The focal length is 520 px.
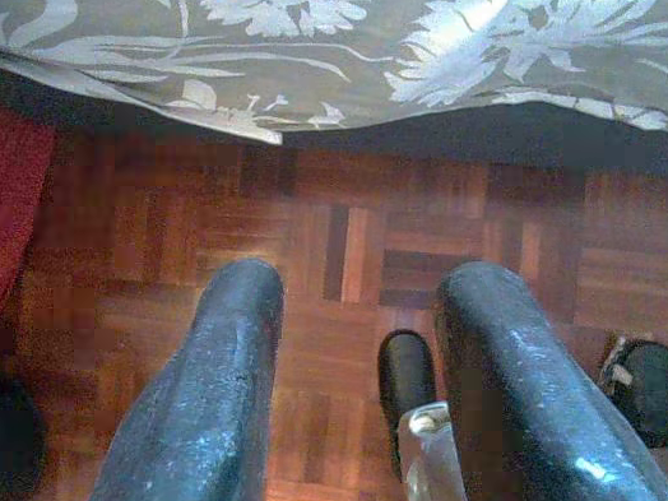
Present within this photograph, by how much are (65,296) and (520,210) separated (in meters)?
0.620

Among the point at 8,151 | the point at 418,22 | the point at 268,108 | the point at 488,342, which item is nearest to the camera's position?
the point at 488,342

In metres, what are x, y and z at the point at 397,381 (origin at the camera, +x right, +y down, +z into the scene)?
(0.078, 0.167, 0.641)

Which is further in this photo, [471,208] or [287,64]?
[471,208]

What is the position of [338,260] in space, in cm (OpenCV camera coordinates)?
(0.5, 1.5, 67.9)

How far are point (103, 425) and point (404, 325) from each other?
0.430m

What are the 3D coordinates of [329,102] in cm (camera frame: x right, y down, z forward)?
(-0.4, -11.4, 40.4)

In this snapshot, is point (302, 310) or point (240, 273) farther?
point (302, 310)

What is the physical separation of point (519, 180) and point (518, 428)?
2.158 ft

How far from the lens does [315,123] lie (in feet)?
1.464

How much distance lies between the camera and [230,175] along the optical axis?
67.8 centimetres

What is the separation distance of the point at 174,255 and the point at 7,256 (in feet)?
0.706

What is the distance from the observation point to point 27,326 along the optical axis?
691 millimetres

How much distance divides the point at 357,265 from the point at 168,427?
0.625 meters

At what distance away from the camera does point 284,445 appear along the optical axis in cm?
67.1

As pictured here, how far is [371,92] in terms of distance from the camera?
1.249 feet

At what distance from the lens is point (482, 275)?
0.087 m

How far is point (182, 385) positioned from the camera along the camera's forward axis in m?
0.060

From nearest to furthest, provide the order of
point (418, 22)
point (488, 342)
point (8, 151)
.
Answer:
point (488, 342)
point (418, 22)
point (8, 151)

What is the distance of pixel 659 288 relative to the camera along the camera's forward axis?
0.661m

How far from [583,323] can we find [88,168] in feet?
2.238

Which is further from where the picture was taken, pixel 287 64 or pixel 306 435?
pixel 306 435

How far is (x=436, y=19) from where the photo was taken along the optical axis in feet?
0.981
